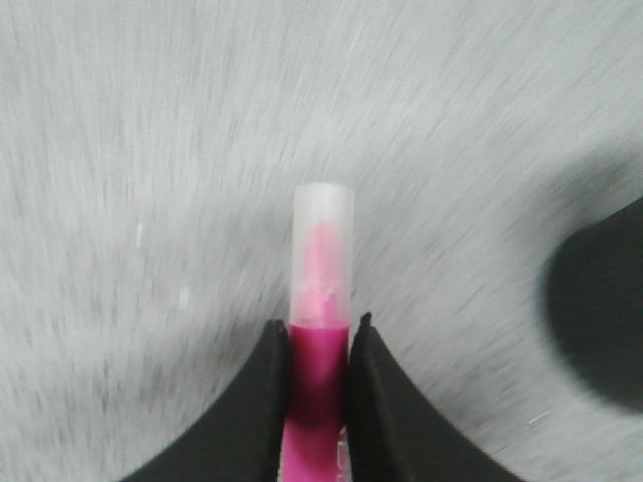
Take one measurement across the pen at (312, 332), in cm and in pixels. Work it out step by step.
Actual size: about 1.3 cm
Opposite edges: (288, 331), (347, 334)
Size in pixels = sqrt((347 - 288)^2 + (334 - 331)^2) = 59 px
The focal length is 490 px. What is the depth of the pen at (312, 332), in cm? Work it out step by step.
Distance = focal length * actual size / size in pixels = 490 * 1.3 / 59 = 10.8 cm
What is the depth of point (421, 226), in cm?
23.7
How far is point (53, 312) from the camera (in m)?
0.220
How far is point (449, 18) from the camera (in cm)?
27.7
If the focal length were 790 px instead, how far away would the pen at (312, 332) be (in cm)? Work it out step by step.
Distance = focal length * actual size / size in pixels = 790 * 1.3 / 59 = 17.4 cm
